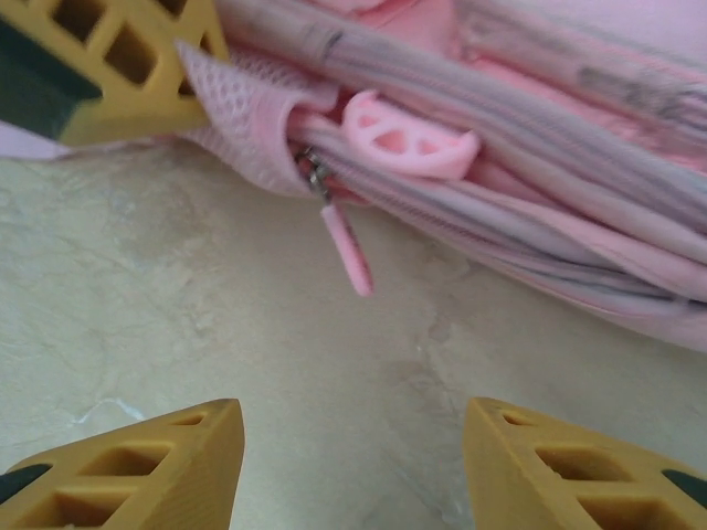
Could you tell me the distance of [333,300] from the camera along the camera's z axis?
19.6cm

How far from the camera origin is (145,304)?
0.654 feet

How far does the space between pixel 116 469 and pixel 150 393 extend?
119 mm

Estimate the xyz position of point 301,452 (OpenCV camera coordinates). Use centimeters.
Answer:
(-2.1, 7.2, 16.5)

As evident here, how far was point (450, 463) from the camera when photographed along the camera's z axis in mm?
161

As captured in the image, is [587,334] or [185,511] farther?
[587,334]

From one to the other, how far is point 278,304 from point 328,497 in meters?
0.082

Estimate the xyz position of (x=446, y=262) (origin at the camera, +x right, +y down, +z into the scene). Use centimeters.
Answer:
(4.3, -0.1, 20.4)

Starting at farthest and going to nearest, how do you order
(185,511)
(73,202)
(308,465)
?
(73,202) > (308,465) > (185,511)

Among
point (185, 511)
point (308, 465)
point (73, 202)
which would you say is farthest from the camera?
point (73, 202)

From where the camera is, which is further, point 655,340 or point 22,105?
point 655,340

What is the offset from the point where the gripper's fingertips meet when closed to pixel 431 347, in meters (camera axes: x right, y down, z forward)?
(0.031, 0.000, 0.090)

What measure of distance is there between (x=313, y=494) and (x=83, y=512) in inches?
4.39

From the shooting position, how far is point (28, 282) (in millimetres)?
209

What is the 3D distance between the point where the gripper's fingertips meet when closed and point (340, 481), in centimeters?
8.0

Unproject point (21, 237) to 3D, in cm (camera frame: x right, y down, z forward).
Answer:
(-17.2, -1.3, 22.0)

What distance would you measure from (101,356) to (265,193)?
109 mm

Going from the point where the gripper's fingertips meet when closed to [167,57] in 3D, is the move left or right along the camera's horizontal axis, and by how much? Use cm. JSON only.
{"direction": "left", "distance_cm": 4.1}

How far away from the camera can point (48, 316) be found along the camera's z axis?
0.654 ft

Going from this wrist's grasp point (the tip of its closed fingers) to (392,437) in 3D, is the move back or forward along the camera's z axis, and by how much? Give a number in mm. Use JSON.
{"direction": "forward", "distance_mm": 73}

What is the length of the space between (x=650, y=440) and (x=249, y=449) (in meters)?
0.154

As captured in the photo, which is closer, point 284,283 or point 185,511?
point 185,511

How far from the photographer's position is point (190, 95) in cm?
9.9

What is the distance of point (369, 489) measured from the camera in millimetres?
158

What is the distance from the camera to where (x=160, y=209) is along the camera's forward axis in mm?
225

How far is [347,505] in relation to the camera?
15.6 cm
